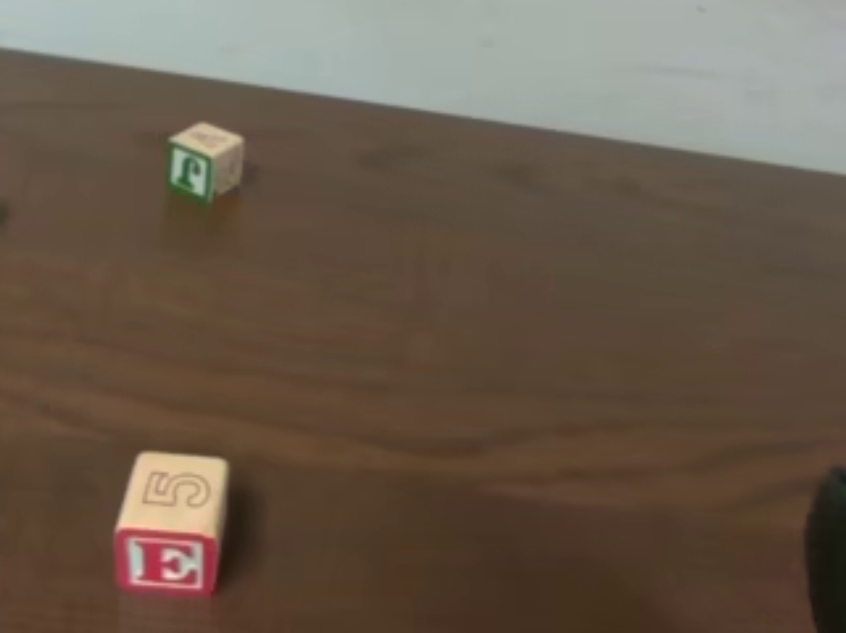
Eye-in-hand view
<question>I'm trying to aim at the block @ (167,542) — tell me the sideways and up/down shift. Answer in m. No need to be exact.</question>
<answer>Needs 0.06 m left and 0.12 m down to point at the block @ (167,542).</answer>
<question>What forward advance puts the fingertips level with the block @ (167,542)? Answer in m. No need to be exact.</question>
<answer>Roughly 0.12 m.</answer>
